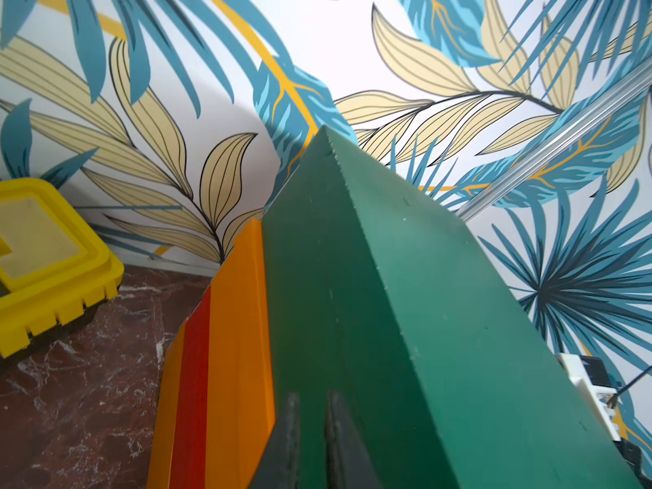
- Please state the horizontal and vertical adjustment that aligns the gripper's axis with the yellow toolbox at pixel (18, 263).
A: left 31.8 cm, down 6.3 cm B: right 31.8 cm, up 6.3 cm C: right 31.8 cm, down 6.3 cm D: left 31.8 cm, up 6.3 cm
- A
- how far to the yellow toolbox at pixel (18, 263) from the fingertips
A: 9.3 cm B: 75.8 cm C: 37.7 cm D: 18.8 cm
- C
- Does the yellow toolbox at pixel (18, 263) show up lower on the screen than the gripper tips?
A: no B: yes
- A
